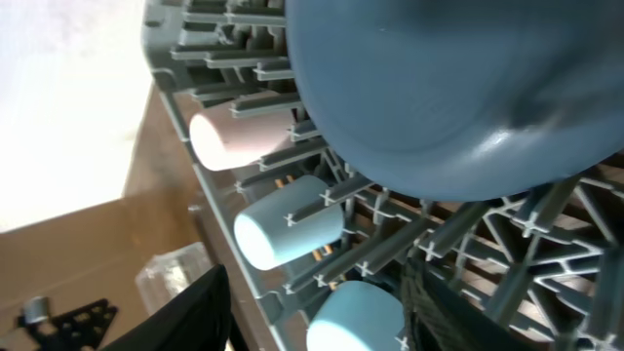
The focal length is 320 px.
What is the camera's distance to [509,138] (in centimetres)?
12.3

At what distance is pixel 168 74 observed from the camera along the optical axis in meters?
0.37

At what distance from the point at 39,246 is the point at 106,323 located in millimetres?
639

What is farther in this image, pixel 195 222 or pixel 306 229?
pixel 195 222

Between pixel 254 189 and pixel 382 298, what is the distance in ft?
0.60

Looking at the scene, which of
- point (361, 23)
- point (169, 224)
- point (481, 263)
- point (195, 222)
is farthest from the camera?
point (169, 224)

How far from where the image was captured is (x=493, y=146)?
0.418 ft

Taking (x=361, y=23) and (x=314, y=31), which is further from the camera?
(x=314, y=31)

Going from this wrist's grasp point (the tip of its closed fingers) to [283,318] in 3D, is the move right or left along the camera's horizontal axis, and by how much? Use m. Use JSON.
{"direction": "left", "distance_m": 0.027}

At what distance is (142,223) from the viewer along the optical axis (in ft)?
3.40

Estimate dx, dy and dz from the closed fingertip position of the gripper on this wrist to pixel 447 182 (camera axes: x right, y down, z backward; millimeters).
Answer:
(65, -31, -53)

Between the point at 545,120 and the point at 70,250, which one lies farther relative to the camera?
the point at 70,250

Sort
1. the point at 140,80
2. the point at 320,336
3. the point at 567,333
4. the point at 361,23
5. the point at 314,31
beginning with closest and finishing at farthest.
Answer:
the point at 361,23 → the point at 314,31 → the point at 567,333 → the point at 320,336 → the point at 140,80

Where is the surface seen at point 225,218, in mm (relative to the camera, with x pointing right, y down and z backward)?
(-89, 48, -338)

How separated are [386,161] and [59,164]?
88.5 centimetres

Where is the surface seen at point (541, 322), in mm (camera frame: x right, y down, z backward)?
(159, 102, -215)

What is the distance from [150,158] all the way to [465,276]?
2.477ft

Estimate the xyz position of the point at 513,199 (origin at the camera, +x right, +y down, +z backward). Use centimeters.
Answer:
(13.1, 1.6, -20.1)

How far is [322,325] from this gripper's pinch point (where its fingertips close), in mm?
194

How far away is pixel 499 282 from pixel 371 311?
97 mm

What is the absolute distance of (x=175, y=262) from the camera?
62.7 cm

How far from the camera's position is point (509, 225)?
213mm

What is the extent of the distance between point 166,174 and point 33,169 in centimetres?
31.3

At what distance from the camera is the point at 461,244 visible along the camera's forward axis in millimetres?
232

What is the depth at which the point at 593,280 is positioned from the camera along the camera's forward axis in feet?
0.62

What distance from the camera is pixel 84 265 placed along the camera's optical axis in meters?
1.06

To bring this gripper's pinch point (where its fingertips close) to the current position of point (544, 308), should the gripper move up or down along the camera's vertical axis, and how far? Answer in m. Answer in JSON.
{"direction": "down", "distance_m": 0.052}
